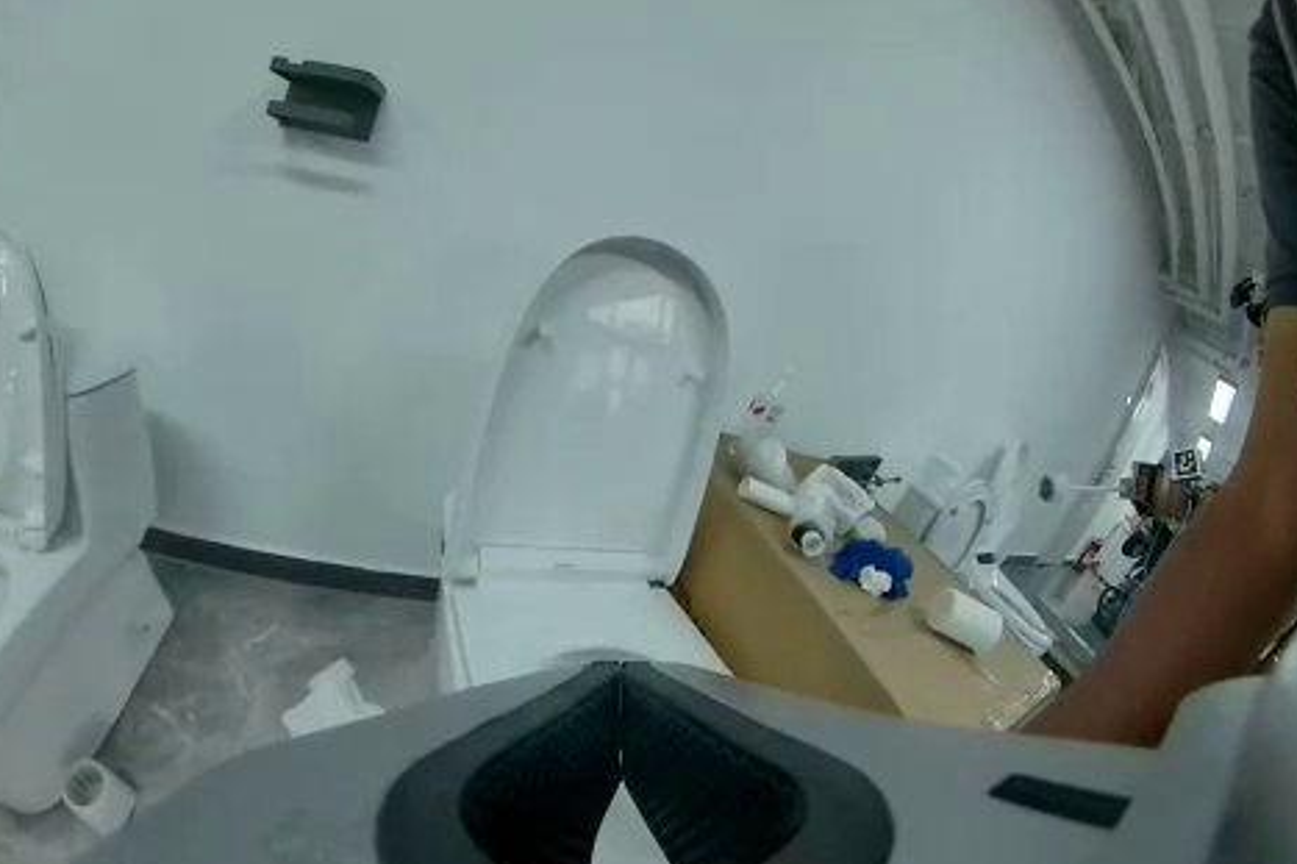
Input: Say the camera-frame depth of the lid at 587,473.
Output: About 63.7 centimetres from the camera.
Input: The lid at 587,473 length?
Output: Best guess, 51.0 centimetres.
